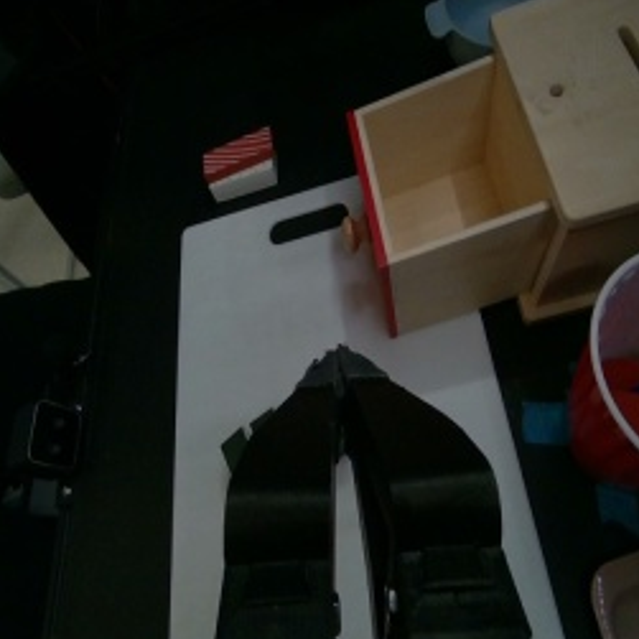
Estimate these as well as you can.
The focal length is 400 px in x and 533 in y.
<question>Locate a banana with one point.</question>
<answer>I can't answer that: there isn't a banana in the photo.</answer>
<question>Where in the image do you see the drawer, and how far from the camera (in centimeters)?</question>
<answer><451, 202>, 37.4 cm</answer>
